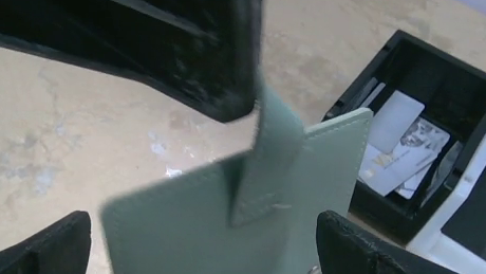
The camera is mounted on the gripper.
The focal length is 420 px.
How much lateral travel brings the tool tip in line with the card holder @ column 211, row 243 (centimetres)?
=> right 0.3 centimetres
